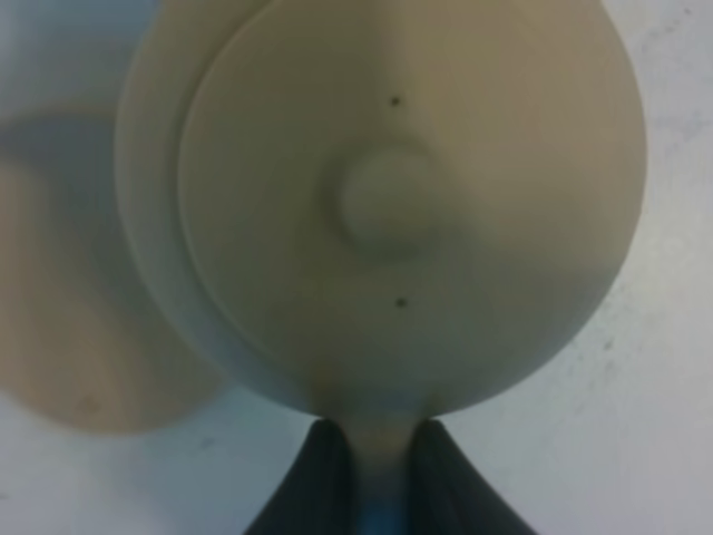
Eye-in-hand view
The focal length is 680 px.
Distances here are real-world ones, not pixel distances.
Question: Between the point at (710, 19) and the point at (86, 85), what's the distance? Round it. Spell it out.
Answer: eighteen centimetres

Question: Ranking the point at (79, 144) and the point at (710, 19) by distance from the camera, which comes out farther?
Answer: the point at (79, 144)

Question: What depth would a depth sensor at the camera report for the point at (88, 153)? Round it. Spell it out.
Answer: twenty-one centimetres

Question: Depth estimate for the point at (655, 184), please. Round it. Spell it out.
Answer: nineteen centimetres

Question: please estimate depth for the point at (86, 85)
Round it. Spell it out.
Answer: twenty-one centimetres

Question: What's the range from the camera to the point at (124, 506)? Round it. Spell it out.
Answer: twenty-six centimetres

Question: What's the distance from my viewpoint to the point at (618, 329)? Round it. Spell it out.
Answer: twenty-one centimetres

